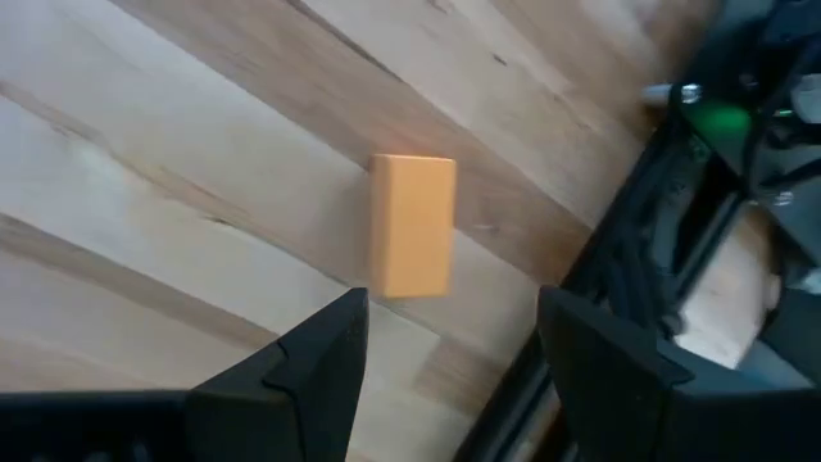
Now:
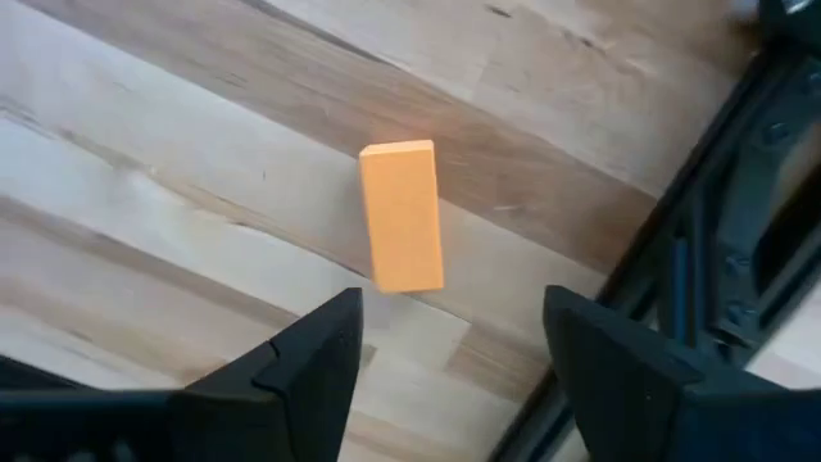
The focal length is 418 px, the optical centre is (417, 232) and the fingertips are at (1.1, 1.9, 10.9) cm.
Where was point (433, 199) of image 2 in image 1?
[449, 208]
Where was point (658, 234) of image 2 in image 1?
[596, 256]
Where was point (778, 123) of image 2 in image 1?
[677, 178]
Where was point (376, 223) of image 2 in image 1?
[395, 225]
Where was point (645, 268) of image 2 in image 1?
[591, 282]
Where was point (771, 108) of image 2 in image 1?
[674, 167]
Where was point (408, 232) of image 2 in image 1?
[422, 237]
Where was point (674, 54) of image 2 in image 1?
[610, 119]
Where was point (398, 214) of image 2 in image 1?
[416, 218]
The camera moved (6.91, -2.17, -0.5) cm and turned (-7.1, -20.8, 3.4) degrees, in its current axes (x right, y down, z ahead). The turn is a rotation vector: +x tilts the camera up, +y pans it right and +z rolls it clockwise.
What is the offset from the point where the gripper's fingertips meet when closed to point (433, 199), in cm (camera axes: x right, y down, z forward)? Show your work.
Match in image 1: (449, 208)
Lens distortion: small
Without the rotation = (449, 208) rotated by (7.1, 20.8, -3.4) degrees = (612, 143)
Parallax in x = 612 - 433 = 179 px
Pixels from centre = 612 - 417 = 195 px
Depth = (focal length * move right - pixels from centre * move ahead) / parallax = (418 * 6.91 - 195 * (-0.5)) / 179 = (2888.38 - (-97.5)) / 179 = 2985.88 / 179 = 16.7 cm
Right of the camera = (x - centre x) * depth / focal length = (433 - 417) * 16.7 / 418 = 0.6 cm
Down from the camera = (y - centre y) * depth / focal length = (199 - 232) * 16.7 / 418 = -1.3 cm
Offset = (right, down, depth) - fingertips = (0.6, -1.3, 16.7) - (1.1, 1.9, 10.9) = (-0.5, -3.2, 5.8) cm
Is that point where the fingertips would close? no
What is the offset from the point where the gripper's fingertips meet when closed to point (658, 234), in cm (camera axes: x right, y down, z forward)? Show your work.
Match in image 1: (596, 256)
Lens distortion: small
Without the rotation = (596, 256) rotated by (7.1, 20.8, -3.4) degrees = (821, 184)
Parallax in x = 821 - 658 = 163 px
Pixels from centre = 821 - 417 = 404 px
Depth = (focal length * move right - pixels from centre * move ahead) / parallax = (418 * 6.91 - 404 * (-0.5)) / 163 = (2888.38 - (-202)) / 163 = 3090.38 / 163 = 19.0 cm
Right of the camera = (x - centre x) * depth / focal length = (658 - 417) * 19.0 / 418 = 11.0 cm
Down from the camera = (y - centre y) * depth / focal length = (234 - 232) * 19.0 / 418 = 0.1 cm
Offset = (right, down, depth) - fingertips = (11.0, 0.1, 19.0) - (1.1, 1.9, 10.9) = (9.9, -1.8, 8.1) cm
Is that point where the fingertips would close? no
